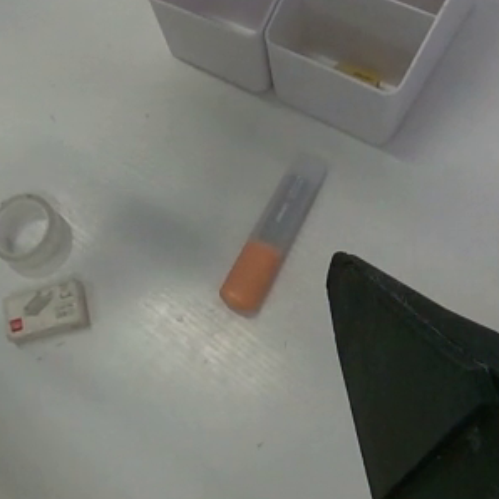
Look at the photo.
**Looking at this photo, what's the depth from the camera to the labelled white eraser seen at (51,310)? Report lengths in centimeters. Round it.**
about 44 cm

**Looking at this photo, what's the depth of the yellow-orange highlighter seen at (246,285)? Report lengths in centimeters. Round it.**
about 41 cm

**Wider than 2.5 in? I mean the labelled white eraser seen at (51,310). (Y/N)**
N

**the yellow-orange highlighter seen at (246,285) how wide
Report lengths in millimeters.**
about 26 mm

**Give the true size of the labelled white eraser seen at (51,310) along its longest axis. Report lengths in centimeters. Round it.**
about 6 cm

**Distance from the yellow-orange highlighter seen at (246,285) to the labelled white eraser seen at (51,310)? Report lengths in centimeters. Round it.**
about 13 cm

